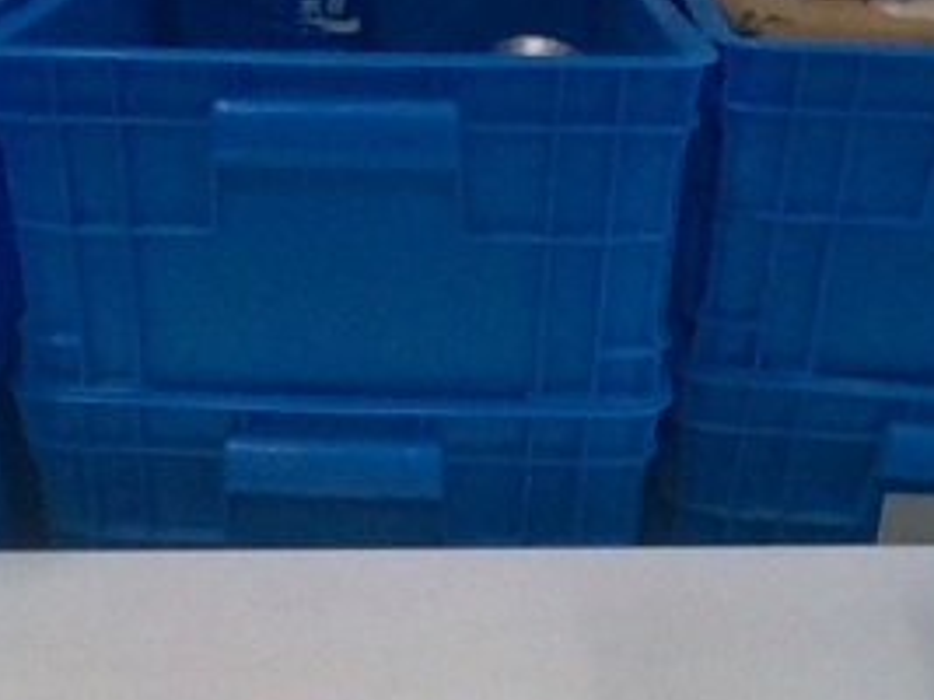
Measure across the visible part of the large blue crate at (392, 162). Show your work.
Real size ≈ 28.5 cm
Opposite edges: (8, 162), (680, 162)
Apparent size = 680 - 8 = 672 px
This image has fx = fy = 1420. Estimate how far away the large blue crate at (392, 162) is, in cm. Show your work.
Distance = focal length * real size / apparent size = 1420 * 28.5 / 672 = 60.2 cm
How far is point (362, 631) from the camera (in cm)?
57.6
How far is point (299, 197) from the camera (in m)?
0.603
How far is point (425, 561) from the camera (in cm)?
62.3
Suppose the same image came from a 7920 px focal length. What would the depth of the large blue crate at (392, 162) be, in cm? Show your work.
Distance = focal length * real size / apparent size = 7920 * 28.5 / 672 = 335.9 cm
